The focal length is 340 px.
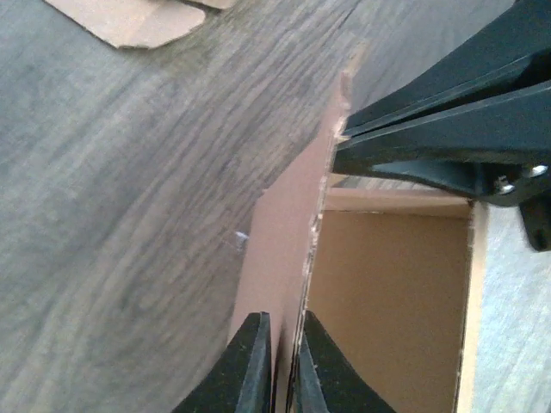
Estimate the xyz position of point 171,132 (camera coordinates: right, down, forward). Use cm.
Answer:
(-8.1, -5.8, 25.3)

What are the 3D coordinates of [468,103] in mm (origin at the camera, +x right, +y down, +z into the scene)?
(58, -33, 103)

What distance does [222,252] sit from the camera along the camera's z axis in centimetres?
24.3

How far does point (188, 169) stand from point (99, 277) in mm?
98

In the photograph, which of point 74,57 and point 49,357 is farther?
point 74,57

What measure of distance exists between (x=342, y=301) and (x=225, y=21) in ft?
0.765

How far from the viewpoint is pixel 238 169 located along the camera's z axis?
0.254 metres

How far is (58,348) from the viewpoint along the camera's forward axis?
223mm

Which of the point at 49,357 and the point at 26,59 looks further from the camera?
the point at 26,59

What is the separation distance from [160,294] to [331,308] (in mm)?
120

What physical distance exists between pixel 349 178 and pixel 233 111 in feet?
0.337

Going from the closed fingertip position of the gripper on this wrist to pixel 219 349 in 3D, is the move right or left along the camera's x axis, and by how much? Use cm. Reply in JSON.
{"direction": "left", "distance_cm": 4.2}

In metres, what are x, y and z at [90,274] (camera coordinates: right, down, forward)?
(-0.131, 0.045, 0.232)

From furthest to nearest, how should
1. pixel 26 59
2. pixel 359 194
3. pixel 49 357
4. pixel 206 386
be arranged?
pixel 26 59 → pixel 49 357 → pixel 359 194 → pixel 206 386

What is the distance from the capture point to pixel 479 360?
0.815 feet

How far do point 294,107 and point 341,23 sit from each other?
8.7cm

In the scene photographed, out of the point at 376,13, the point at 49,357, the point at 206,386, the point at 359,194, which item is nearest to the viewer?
the point at 206,386

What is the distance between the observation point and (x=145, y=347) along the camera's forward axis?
9.01 inches

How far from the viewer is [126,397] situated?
0.223m

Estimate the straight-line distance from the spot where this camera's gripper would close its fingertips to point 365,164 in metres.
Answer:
0.064

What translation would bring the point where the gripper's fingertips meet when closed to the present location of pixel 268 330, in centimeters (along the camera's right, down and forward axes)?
(-0.3, -0.5, -1.3)

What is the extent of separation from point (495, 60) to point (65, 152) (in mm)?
263

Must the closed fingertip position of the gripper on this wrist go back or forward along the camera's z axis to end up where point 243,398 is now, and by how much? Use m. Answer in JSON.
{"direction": "back", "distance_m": 0.041}

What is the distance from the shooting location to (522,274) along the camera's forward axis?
10.31 inches

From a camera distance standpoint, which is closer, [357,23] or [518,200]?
[518,200]

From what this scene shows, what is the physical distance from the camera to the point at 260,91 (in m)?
0.265

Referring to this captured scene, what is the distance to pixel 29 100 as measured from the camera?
9.72 inches
